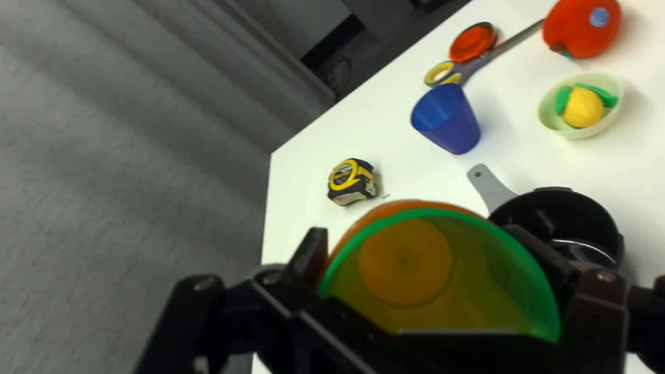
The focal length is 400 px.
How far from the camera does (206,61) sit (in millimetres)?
1734

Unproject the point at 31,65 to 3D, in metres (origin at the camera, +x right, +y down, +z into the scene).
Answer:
(-0.841, -0.339, 1.120)

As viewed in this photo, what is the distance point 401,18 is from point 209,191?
1799 millimetres

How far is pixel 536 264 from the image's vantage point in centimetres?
13.2

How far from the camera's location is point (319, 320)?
0.297 ft

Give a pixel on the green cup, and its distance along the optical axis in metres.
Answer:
(532, 297), 0.140 metres

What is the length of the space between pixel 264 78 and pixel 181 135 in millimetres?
724

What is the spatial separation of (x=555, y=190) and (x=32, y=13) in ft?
4.820

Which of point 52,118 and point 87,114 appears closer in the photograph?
point 52,118

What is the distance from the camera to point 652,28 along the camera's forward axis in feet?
1.518

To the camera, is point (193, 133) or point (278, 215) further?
point (193, 133)

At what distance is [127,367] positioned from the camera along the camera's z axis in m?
0.923

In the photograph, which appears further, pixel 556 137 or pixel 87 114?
pixel 87 114

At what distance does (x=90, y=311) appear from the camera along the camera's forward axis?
0.929 meters

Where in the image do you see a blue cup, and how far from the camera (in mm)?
[448,122], 513 mm

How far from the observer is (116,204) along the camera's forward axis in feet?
3.654

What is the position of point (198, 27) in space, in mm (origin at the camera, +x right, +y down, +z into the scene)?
(-603, -717, 1802)

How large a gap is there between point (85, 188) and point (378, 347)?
1196 mm

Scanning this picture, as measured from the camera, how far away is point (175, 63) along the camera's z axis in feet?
5.180
